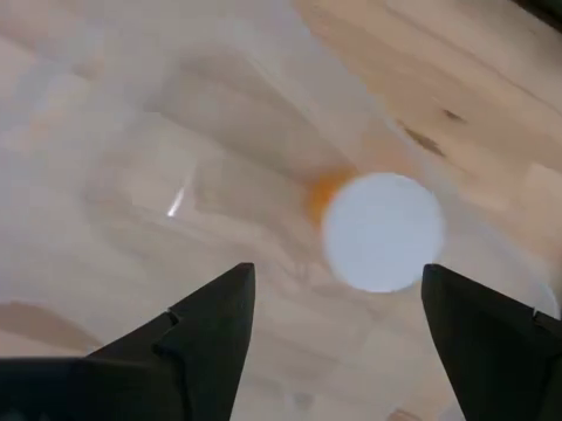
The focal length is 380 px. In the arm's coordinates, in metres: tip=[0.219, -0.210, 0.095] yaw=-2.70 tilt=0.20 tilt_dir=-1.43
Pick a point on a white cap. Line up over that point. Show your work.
White cap: at (384, 226)
Spot straight below the gripper: (332, 249)
Gap right in the image ≈ 0.019 m
Gap up in the image ≈ 0.009 m
Image right, in the arm's axes = (cos(yaw), sin(yaw)) = (cos(-2.70), sin(-2.70)) = (-0.904, -0.427)
Image up, in the arm's axes = (-sin(yaw), cos(yaw)) = (0.427, -0.904)
Move = gap right × image right + gap up × image up = 0.019 × (-0.904, -0.427) + 0.009 × (0.427, -0.904) = (-0.013, -0.016) m
New position = tip + move = (0.219, -0.210) + (-0.013, -0.016) = (0.206, -0.226) m
Length of the move = √((-0.013)² + (-0.016)²) = 0.021 m
Already lined up (within 0.02 m)? 0.021 ≥ 0.02, so no
